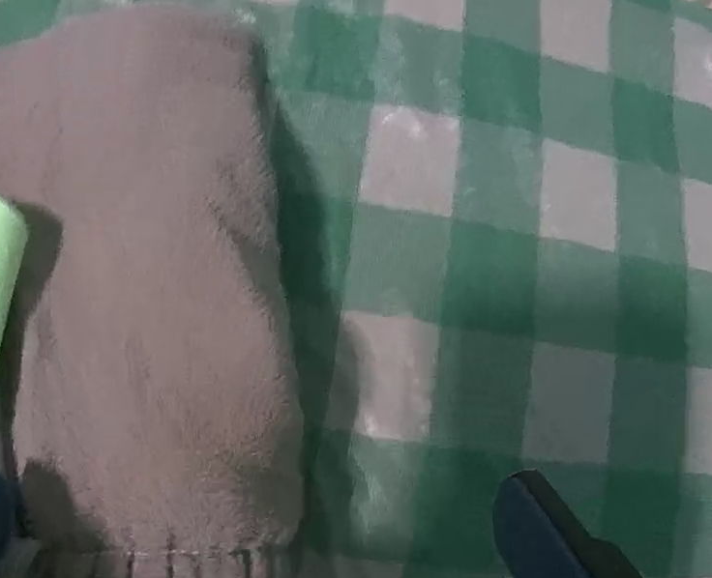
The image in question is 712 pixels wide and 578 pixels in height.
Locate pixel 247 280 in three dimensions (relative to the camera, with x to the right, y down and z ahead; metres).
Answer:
(-0.025, -0.002, 0.135)

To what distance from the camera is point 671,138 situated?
0.20 m

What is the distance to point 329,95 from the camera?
0.19 meters

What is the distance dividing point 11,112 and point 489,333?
0.16 metres

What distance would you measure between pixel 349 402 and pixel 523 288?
65mm

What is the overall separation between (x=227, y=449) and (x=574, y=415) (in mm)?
109

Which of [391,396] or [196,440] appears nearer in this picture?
[196,440]

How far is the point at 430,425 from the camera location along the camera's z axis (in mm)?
167

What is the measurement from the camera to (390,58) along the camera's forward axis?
194 mm

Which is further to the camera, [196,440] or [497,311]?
[497,311]

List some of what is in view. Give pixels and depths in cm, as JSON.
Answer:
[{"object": "folded grey towel", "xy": [159, 303], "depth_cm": 13.0}]

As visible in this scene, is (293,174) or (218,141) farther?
(293,174)

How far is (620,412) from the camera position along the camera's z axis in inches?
6.83

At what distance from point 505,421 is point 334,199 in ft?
0.28

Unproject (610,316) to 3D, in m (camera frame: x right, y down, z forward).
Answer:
(0.084, 0.008, 0.183)

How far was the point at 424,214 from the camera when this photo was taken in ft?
0.61

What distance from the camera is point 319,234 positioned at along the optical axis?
0.18m

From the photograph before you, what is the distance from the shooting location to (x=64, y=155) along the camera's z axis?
0.483ft
